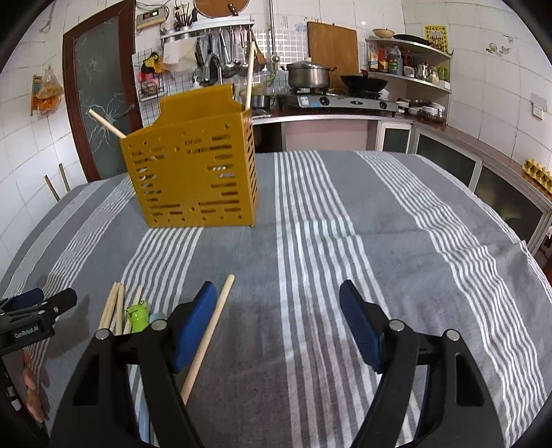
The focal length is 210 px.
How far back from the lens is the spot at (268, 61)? 1.080 meters
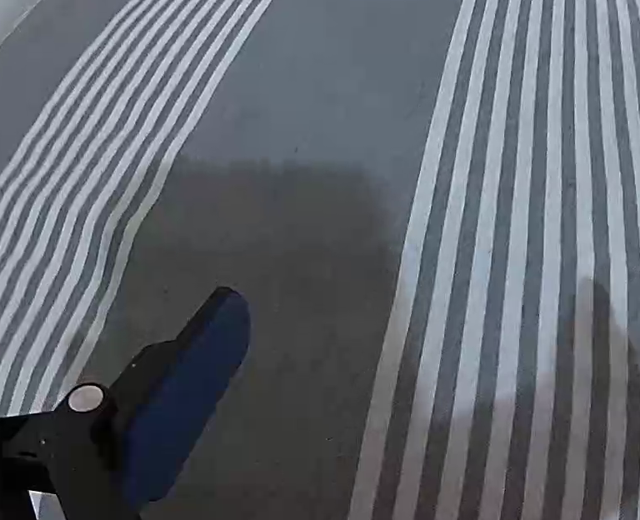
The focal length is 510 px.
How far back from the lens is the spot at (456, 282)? 0.143 meters
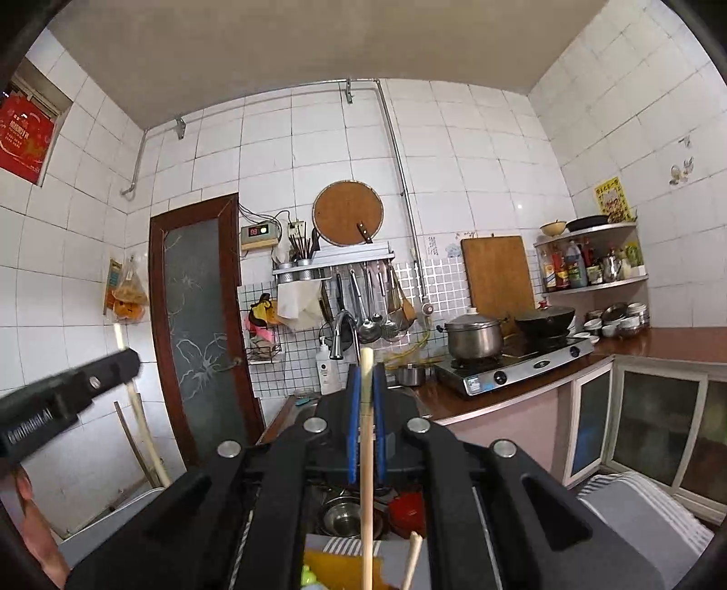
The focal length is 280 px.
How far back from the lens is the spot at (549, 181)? 1.560 meters
